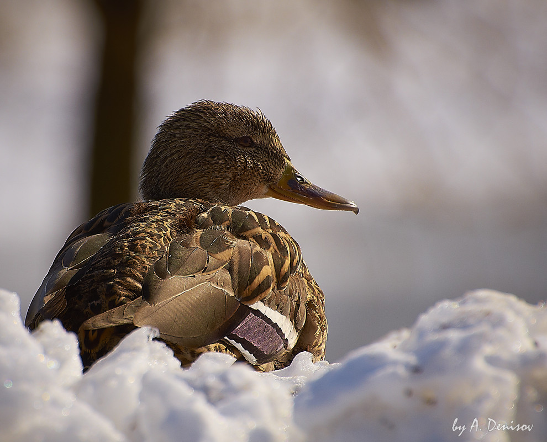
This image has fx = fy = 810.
The z-distance from the camera to the point at (204, 278) is 16.2 in.
The estimated distance from the point at (287, 186) to the female mallard duck near (196, 250) is 8.2 in.
Between the female mallard duck near (196, 250) and the point at (287, 186), the one that lies farther from the camera is the point at (287, 186).
The distance from the camera to the point at (312, 302) minus the distance to the point at (498, 350) comes out to 9.4 in.
